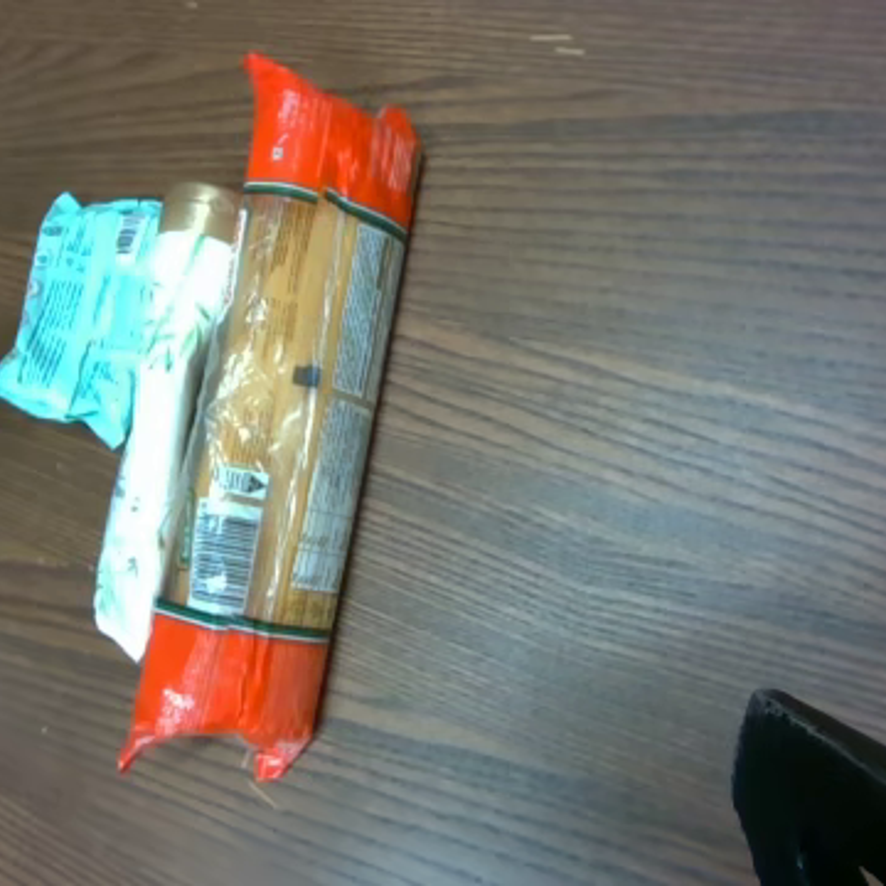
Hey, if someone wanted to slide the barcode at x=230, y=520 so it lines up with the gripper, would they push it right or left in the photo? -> Right.
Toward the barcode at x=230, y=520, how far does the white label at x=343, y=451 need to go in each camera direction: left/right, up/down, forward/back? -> 45 mm left, 27 mm down and 23 mm back.
